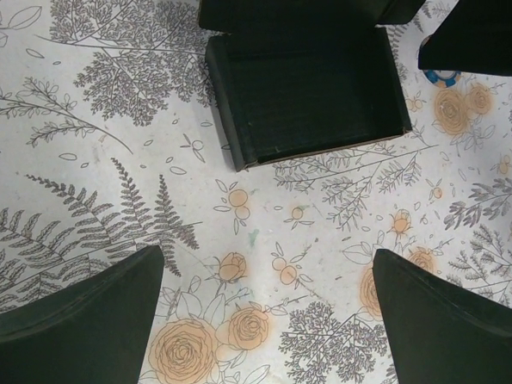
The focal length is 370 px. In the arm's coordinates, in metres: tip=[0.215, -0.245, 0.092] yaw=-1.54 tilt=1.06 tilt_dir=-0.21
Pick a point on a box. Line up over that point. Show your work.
Box: at (310, 98)
Spot straight below the gripper: (216, 258)
Offset right in the picture ≈ 0.065 m
Offset up in the picture ≈ 0.114 m
Picture right, in the arm's axes = (cos(yaw), sin(yaw)) = (cos(-1.54), sin(-1.54)) = (0.031, -1.000)
Picture up, in the arm's axes = (-sin(yaw), cos(yaw)) = (1.000, 0.031)
Move = offset right × picture right + offset up × picture up = 0.065 × (0.031, -1.000) + 0.114 × (1.000, 0.031) = (0.116, -0.061) m
Target = tip + move = (0.215, -0.245) + (0.116, -0.061) = (0.331, -0.306) m
Length of the move = √(0.116² + (-0.061)²) = 0.131 m
Already lined up (within 0.02 m)? 0.131 ≥ 0.02, so no
